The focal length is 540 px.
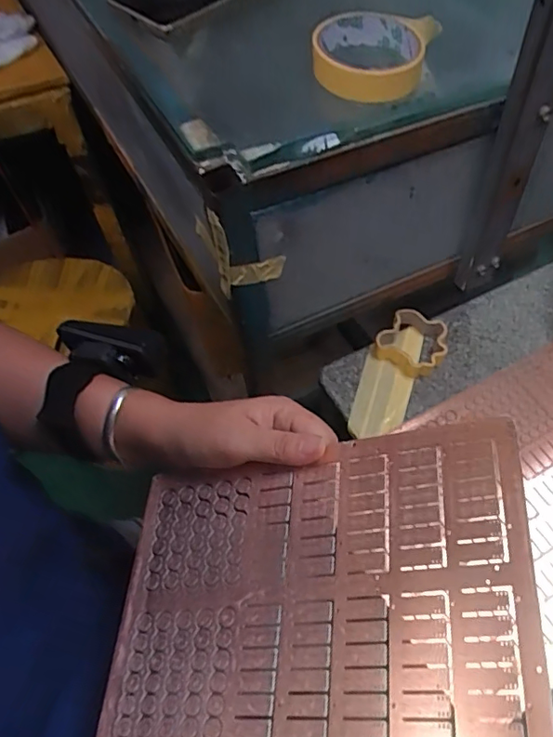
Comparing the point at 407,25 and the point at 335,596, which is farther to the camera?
the point at 407,25

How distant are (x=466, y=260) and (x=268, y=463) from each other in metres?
0.361

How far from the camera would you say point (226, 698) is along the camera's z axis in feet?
0.865

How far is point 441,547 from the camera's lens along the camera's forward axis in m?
0.252

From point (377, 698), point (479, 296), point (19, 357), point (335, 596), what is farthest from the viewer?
point (479, 296)

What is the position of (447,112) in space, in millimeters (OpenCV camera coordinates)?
(135, -191, 433)

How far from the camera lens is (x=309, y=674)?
0.815 feet

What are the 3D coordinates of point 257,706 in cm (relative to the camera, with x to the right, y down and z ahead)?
(-0.9, 17.1, 25.2)

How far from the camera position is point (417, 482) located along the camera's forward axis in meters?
0.280

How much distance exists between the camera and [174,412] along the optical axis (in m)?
0.368

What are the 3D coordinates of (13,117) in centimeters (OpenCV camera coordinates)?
(-33.5, -31.8, 84.5)

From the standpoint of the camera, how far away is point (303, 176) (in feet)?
1.365

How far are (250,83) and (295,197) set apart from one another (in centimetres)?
32.5

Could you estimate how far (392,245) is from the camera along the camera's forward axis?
1.726ft

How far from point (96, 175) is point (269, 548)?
770 millimetres

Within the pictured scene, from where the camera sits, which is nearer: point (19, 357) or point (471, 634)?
point (471, 634)

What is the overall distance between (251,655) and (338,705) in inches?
2.23

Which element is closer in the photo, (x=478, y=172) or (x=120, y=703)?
(x=120, y=703)

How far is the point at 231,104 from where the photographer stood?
2.331 ft

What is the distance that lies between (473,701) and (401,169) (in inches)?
15.42

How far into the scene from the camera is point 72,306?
2.943 ft

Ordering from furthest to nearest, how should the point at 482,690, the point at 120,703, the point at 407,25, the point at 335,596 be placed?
the point at 407,25
the point at 120,703
the point at 335,596
the point at 482,690

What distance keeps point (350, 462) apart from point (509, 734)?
0.522ft
